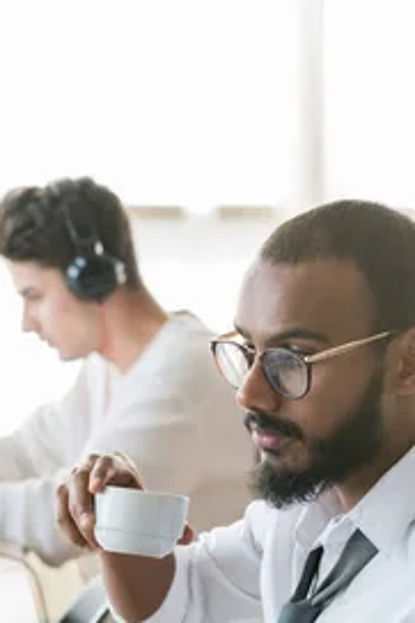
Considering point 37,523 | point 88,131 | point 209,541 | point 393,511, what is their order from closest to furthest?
1. point 393,511
2. point 209,541
3. point 37,523
4. point 88,131

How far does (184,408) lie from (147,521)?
1054mm

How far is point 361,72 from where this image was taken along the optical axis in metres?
4.41

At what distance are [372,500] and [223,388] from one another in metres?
1.28

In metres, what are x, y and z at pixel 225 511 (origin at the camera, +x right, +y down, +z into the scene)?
(0.03, 0.34, 2.89)

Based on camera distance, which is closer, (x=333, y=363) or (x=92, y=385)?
(x=333, y=363)

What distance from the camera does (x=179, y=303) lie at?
431 cm

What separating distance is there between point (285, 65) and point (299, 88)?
0.07 m

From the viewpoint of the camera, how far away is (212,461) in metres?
2.86

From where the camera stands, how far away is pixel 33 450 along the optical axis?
11.2 ft

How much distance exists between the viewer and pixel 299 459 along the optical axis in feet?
5.43

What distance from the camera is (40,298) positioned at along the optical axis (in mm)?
3098

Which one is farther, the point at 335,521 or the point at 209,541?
the point at 209,541

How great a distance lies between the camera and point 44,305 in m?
3.09

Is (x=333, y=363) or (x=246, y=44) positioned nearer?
(x=333, y=363)

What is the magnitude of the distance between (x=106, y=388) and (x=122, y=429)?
50 centimetres

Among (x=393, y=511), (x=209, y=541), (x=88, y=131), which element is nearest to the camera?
(x=393, y=511)

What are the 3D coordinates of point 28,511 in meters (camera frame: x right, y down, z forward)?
(-0.31, 0.34, 2.92)

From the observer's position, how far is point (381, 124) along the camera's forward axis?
4.42m

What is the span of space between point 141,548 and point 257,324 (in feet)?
0.97

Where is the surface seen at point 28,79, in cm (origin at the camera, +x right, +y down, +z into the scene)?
(-43, -56, 413)

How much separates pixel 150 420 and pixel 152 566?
0.84m

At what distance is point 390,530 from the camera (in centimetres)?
159
